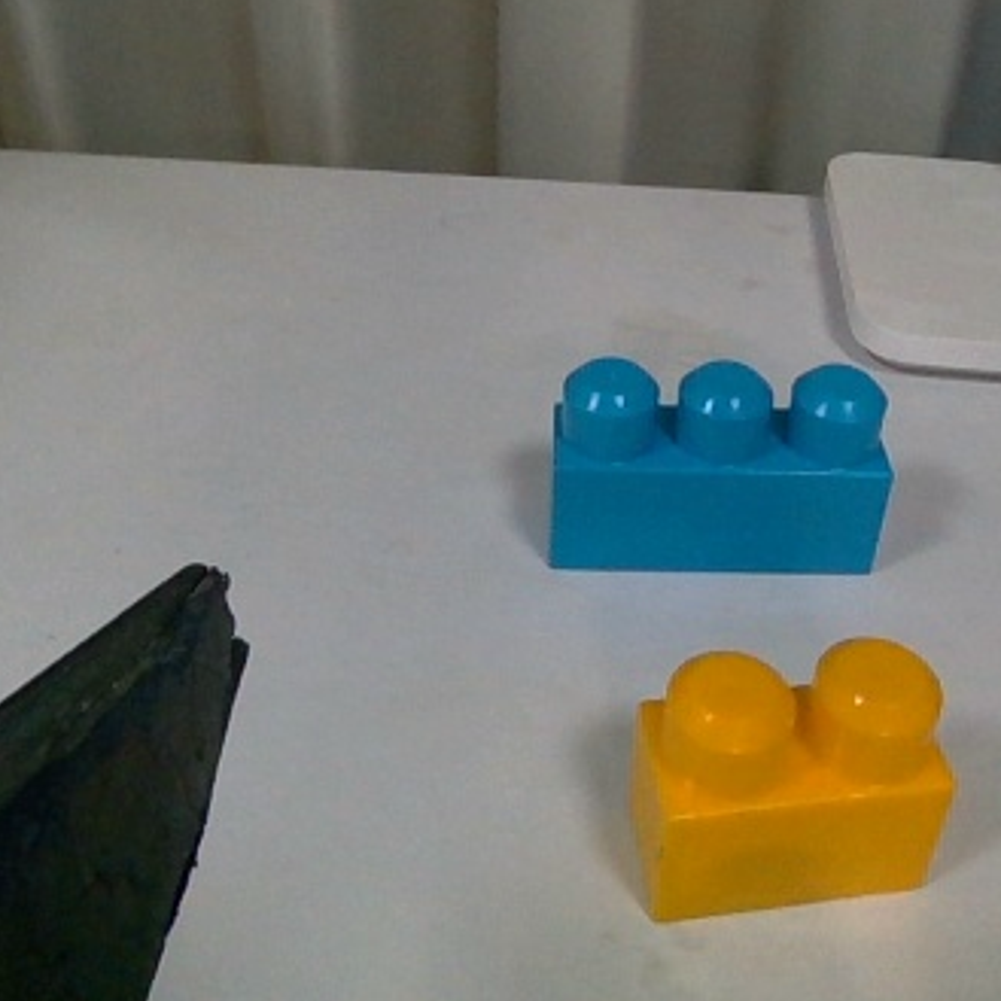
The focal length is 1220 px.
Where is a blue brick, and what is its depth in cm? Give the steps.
Location: (728, 479)
Endpoints: (555, 463), (893, 472)
Span in pixels = sqrt((893 - 555)^2 + (472 - 463)^2) = 338 px
Physical span: about 9.5 cm
Distance from the camera = focal length * physical span / span in pixels = 1220 * 9.5 / 338 = 34.3 cm
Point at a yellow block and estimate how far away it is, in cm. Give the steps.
Location: (777, 795)
Endpoints: (630, 794), (941, 753)
Span in pixels = sqrt((941 - 630)^2 + (794 - 753)^2) = 314 px
Physical span: about 6.7 cm
Distance from the camera = focal length * physical span / span in pixels = 1220 * 6.7 / 314 = 26.0 cm
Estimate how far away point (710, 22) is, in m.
0.619
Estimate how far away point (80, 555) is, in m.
0.354
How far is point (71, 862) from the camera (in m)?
0.075
